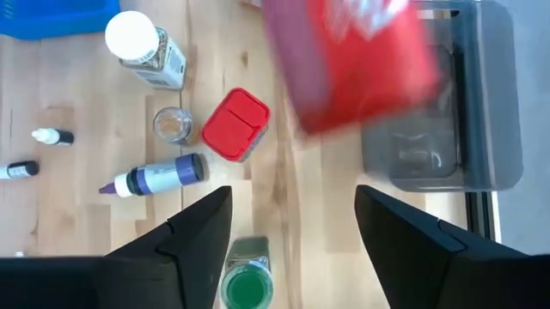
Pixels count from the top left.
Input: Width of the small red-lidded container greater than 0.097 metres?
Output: Nope.
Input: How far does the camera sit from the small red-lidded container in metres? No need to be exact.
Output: 0.27
